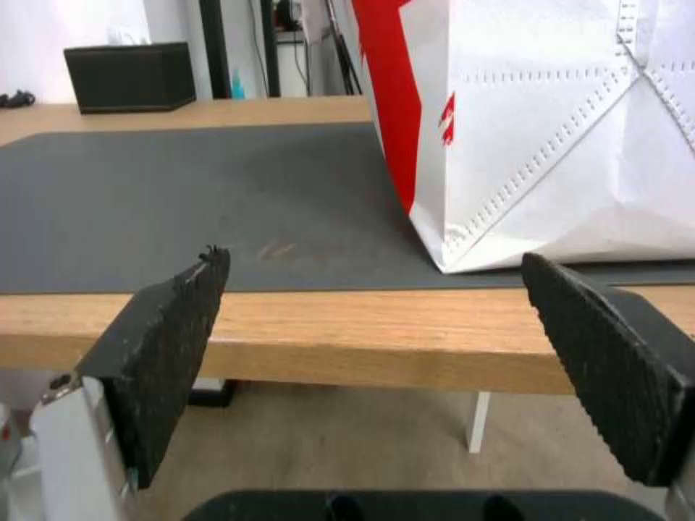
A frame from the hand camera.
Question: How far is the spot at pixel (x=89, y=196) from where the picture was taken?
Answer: Maybe 385 millimeters.

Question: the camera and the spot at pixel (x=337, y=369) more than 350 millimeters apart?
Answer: No

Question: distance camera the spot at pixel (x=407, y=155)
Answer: Depth: 263 millimeters.

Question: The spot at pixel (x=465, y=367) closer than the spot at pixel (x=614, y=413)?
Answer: No

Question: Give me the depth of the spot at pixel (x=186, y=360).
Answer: About 93 millimeters.

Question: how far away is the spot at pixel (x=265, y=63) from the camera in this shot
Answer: Close to 1450 millimeters.

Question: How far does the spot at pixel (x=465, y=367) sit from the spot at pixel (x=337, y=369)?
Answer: approx 77 millimeters

